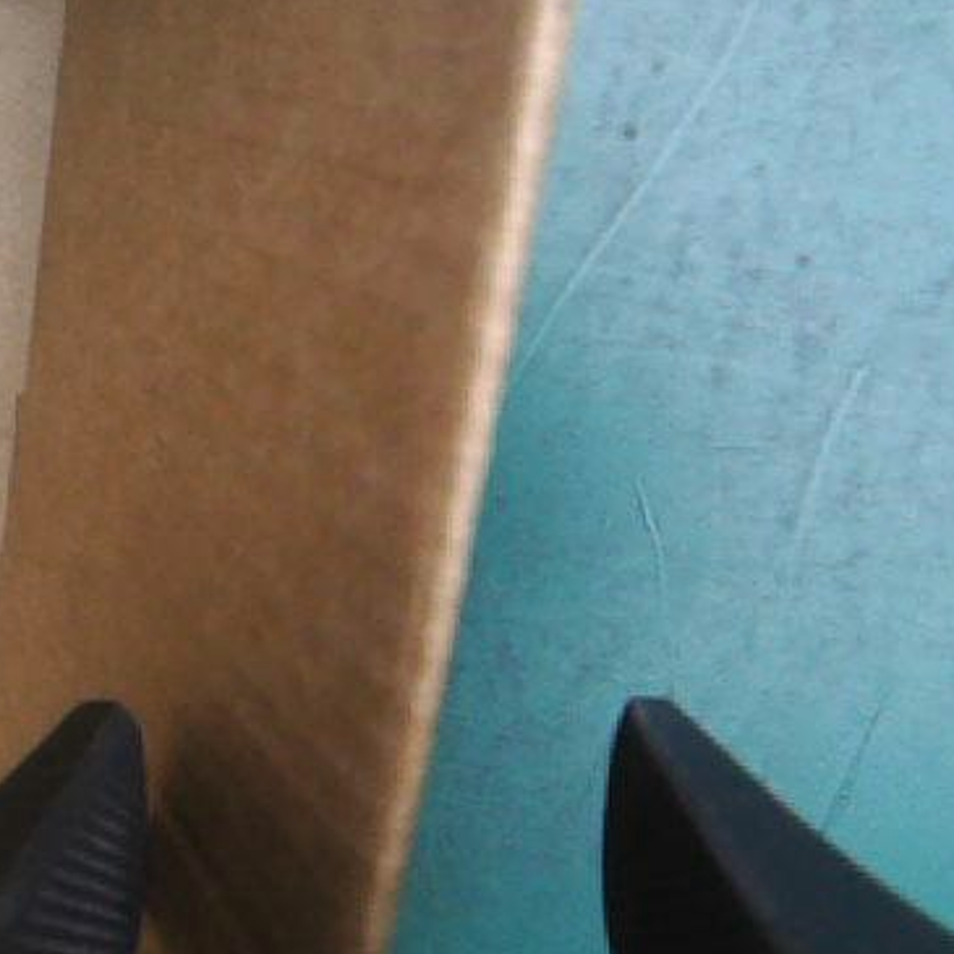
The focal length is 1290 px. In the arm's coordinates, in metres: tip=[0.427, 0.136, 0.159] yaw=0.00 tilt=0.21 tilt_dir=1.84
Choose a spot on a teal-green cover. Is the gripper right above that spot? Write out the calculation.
Teal-green cover: at (840, 482)
Going straight down, the gripper lands at: (367, 793)
Gap right in the image: about 0.066 m
Gap up in the image: about 0.018 m
Image right, in the arm's axes = (cos(yaw), sin(yaw)) = (cos(0.00), sin(0.00)) = (1.000, 0.000)
Image up, in the arm's axes = (-sin(yaw), cos(yaw)) = (0.000, 1.000)
Move = gap right * image right + gap up * image up = 0.066 * (1.000, 0.000) + 0.018 * (0.000, 1.000) = (0.066, 0.018) m
New position = tip + move = (0.427, 0.136) + (0.066, 0.018) = (0.493, 0.154) m
Length of the move = sqrt(0.066^2 + 0.018^2) = 0.068 m
Lined up (within 0.02 m)? 0.068 >= 0.02, so no
